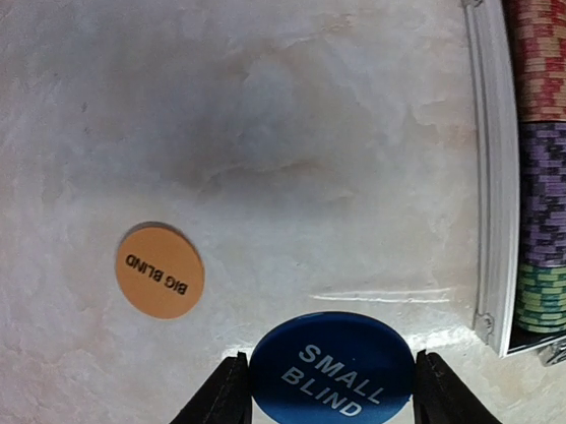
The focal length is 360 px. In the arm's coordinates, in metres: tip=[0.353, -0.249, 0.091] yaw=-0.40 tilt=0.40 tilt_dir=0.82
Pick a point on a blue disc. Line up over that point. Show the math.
Blue disc: pixel (332, 372)
Going straight down, the gripper lands at: (330, 372)
Gap right in the picture ≈ 0.000 m
Gap up in the picture ≈ 0.003 m
Picture right, in the arm's axes = (cos(yaw), sin(yaw)) = (cos(-0.40), sin(-0.40)) = (0.921, -0.389)
Picture up, in the arm's axes = (-sin(yaw), cos(yaw)) = (0.389, 0.921)
Move = gap right × picture right + gap up × picture up = 0.000 × (0.921, -0.389) + 0.003 × (0.389, 0.921) = (0.001, 0.003) m
Goal = tip + move = (0.353, -0.249) + (0.001, 0.003) = (0.354, -0.246) m
Distance to move = √(0.001² + 0.003²) = 0.003 m
Lined up before moving (within 0.02 m)? 0.003 < 0.02, so yes
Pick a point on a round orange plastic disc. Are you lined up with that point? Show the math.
Round orange plastic disc: pixel (159, 265)
Going straight down, the gripper lands at: (330, 372)
Gap right in the picture ≈ -0.075 m
Gap up in the picture ≈ 0.012 m
Picture right, in the arm's axes = (cos(yaw), sin(yaw)) = (cos(-0.40), sin(-0.40)) = (0.921, -0.389)
Picture up, in the arm's axes = (-sin(yaw), cos(yaw)) = (0.389, 0.921)
Move = gap right × picture right + gap up × picture up = -0.075 × (0.921, -0.389) + 0.012 × (0.389, 0.921) = (-0.064, 0.040) m
Goal = tip + move = (0.353, -0.249) + (-0.064, 0.040) = (0.289, -0.209) m
Distance to move = √((-0.064)² + 0.040²) = 0.075 m
Lined up (within 0.02 m)? 0.075 ≥ 0.02, so no
